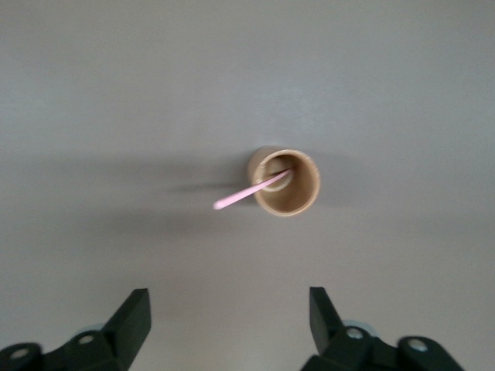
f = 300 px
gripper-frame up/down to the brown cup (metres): up: 0.018
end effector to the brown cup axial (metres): 0.260
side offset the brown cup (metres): right: 0.072
